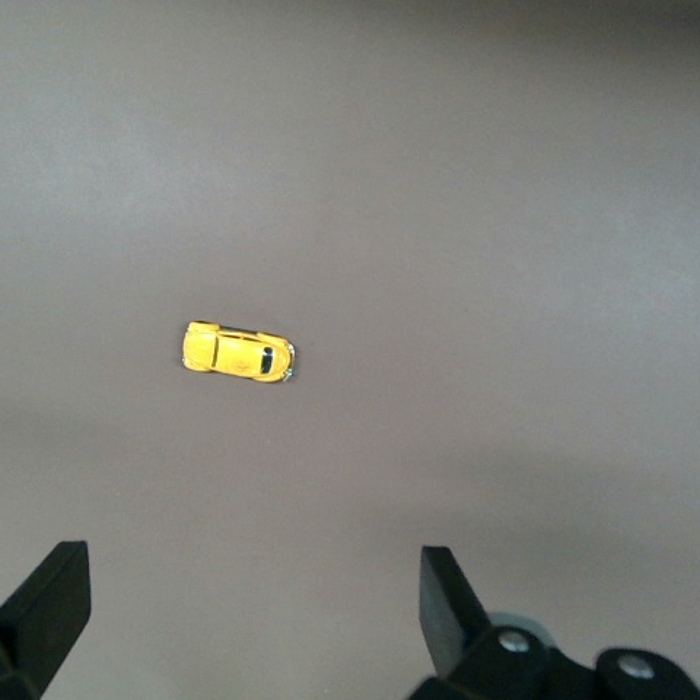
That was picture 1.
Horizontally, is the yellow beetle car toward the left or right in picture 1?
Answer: left
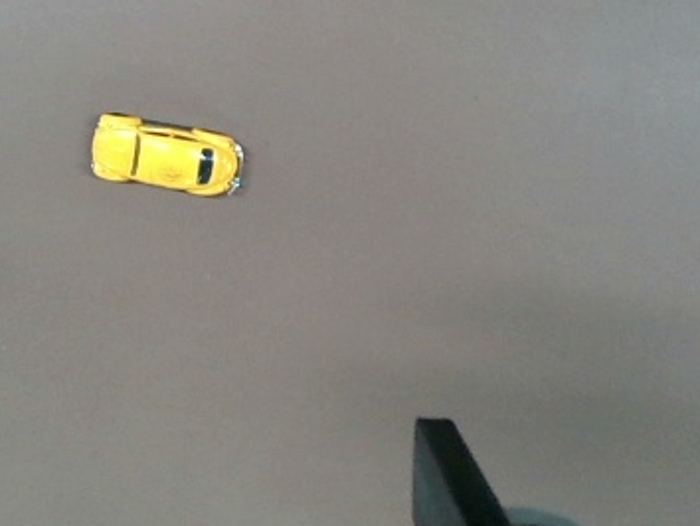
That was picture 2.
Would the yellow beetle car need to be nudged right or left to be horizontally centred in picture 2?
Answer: right
